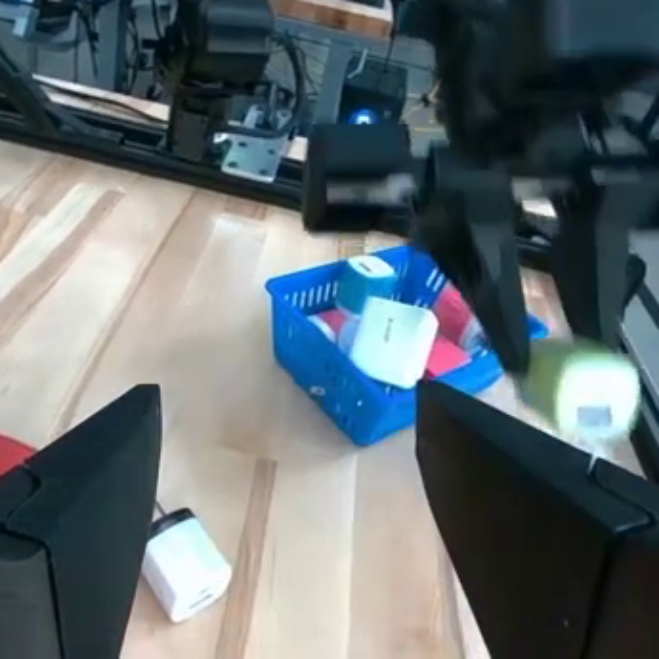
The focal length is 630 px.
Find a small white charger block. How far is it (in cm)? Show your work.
Pixel: (184, 562)
Endpoints: (150, 584), (214, 542)
Apparent size = sqrt((214 - 150)^2 + (584 - 542)^2) = 77 px
True size: about 3.2 cm
Depth = focal length * true size / apparent size = 630 * 3.2 / 77 = 26.2 cm
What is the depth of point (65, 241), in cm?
48.2
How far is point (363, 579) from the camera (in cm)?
30.3
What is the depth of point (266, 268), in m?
0.503
